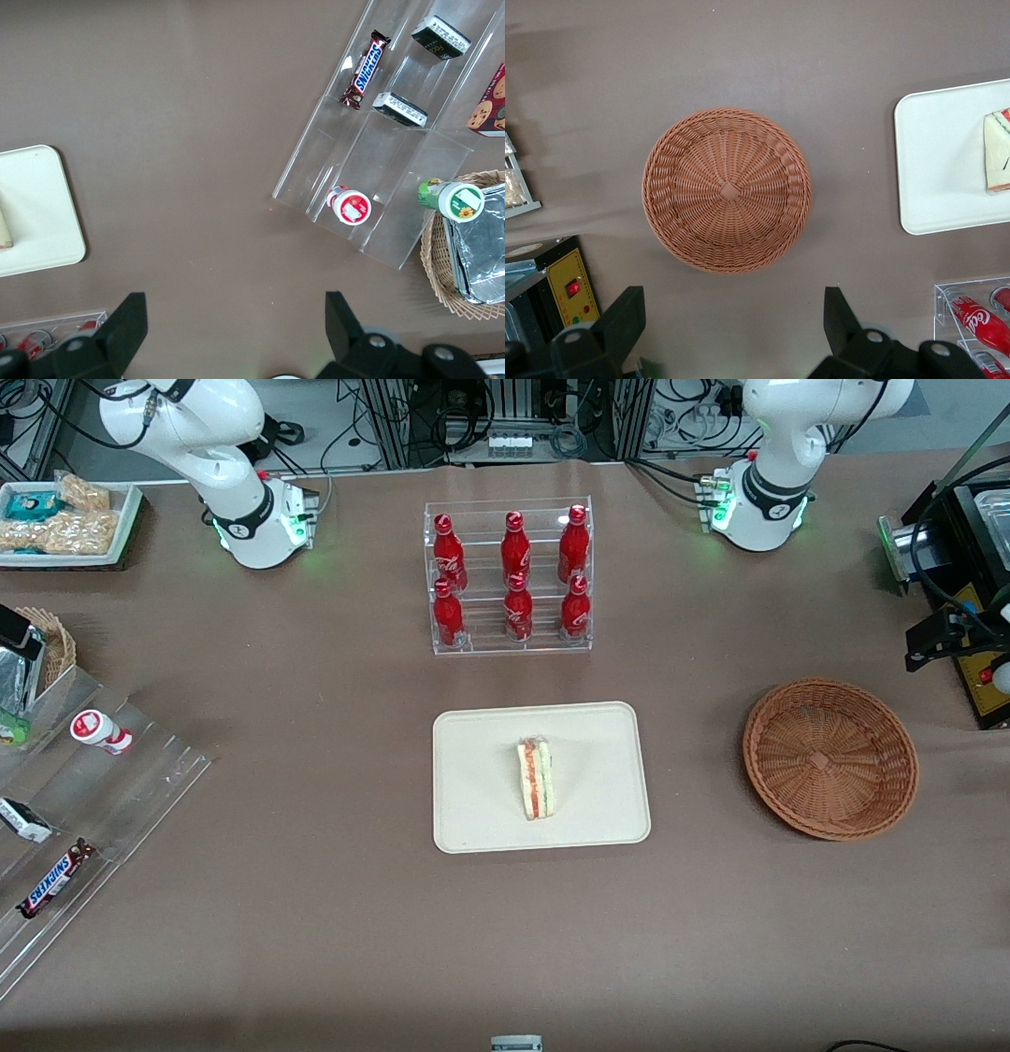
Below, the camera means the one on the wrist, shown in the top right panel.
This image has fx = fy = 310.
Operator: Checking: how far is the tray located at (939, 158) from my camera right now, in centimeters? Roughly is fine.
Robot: 57
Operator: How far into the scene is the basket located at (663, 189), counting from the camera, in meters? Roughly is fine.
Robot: 0.55
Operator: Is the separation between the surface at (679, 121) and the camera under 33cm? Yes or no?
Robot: No.
